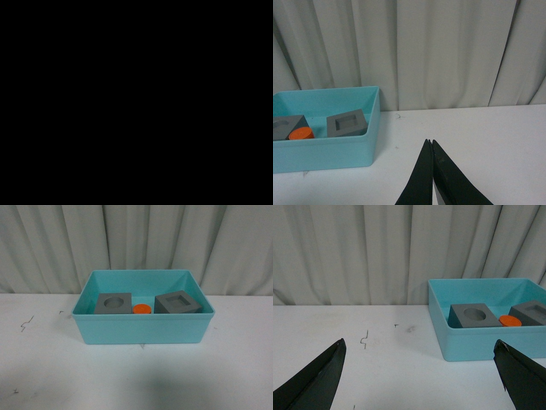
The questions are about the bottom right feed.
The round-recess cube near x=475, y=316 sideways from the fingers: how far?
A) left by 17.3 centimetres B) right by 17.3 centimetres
B
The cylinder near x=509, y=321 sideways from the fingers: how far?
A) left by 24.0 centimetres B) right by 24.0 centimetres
B
